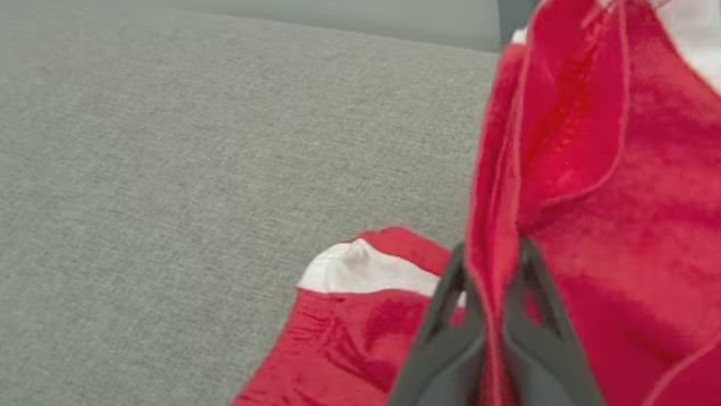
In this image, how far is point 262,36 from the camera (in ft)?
1.21

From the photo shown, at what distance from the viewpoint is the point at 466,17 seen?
0.64m

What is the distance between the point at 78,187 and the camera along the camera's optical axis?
307mm

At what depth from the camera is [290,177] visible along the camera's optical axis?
0.28 m

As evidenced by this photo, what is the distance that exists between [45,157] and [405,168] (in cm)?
19.5

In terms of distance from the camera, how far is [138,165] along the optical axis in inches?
12.06

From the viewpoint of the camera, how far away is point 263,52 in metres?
0.36

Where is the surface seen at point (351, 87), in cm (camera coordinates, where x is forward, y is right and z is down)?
(31.5, -0.4, -6.3)

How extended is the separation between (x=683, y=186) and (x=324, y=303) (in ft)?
0.37

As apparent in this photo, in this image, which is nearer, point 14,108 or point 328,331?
point 328,331

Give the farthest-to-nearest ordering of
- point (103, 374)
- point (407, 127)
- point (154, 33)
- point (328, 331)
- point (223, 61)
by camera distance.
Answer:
point (154, 33), point (223, 61), point (407, 127), point (103, 374), point (328, 331)

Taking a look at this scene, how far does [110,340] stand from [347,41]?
8.12 inches

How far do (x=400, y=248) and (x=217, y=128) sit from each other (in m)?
0.15

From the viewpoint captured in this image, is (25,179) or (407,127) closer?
(407,127)

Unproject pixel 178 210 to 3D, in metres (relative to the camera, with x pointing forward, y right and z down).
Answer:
(0.281, -0.083, 0.004)

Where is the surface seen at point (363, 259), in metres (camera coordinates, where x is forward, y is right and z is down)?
(0.192, 0.001, 0.019)

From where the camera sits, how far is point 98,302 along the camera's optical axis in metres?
0.26

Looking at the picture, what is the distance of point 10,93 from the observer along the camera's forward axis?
375 millimetres

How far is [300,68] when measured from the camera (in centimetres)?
33.6

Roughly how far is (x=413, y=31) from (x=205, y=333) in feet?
1.76

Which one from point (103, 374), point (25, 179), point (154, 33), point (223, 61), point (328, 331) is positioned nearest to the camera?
point (328, 331)

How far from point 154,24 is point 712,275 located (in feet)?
1.24

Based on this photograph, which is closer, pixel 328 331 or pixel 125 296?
pixel 328 331
